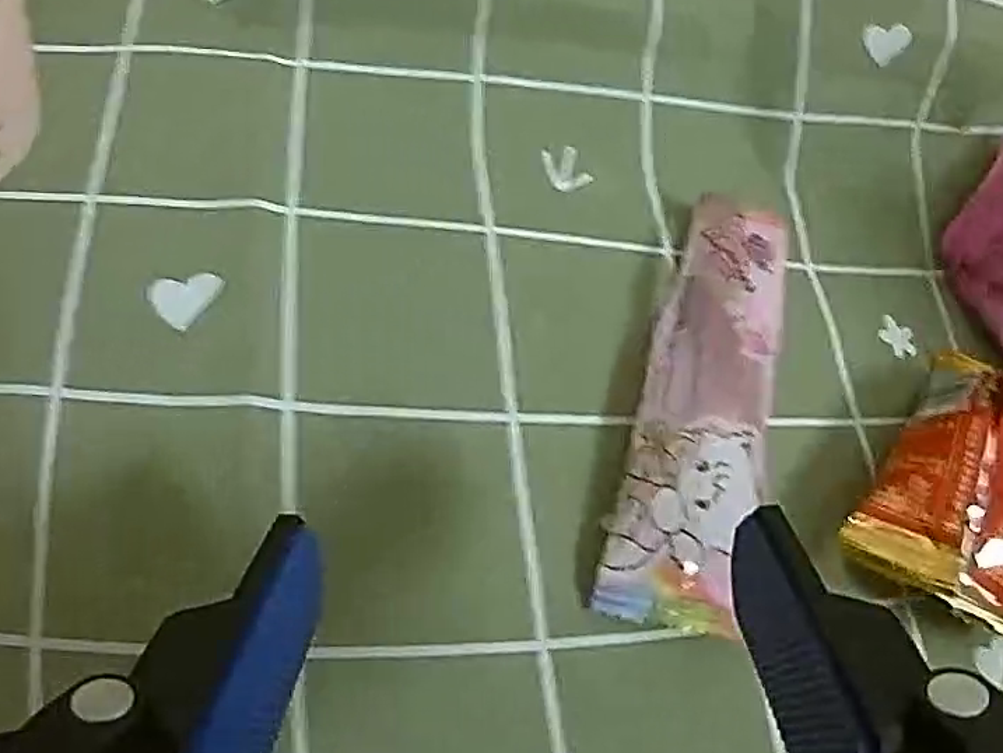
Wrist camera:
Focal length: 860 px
**If I poke the right side of the pink wrapper at pixel (707,412), as seen in the image, does it move closer to the red wrapper at pixel (979,510)?
a) yes b) no**
b

**Between the pink wrapper at pixel (707,412) and the red wrapper at pixel (979,510), which has the smaller pixel column number, counting from the image's left edge: the pink wrapper at pixel (707,412) or the red wrapper at pixel (979,510)?
a) the red wrapper b) the pink wrapper**
b

